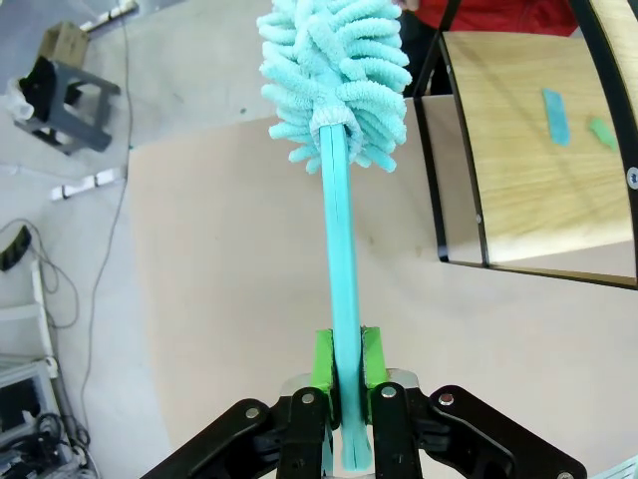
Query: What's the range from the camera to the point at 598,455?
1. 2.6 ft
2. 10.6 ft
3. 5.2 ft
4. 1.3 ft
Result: 4. 1.3 ft
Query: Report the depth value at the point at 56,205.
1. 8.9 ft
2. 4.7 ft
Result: 2. 4.7 ft
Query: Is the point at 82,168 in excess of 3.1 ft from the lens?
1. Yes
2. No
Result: 1. Yes
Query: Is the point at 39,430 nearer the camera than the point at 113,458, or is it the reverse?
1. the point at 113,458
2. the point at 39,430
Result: 2. the point at 39,430
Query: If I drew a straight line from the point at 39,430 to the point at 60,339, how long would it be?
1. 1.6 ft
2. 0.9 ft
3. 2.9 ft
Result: 1. 1.6 ft
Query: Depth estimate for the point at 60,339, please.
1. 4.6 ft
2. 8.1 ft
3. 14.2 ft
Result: 1. 4.6 ft
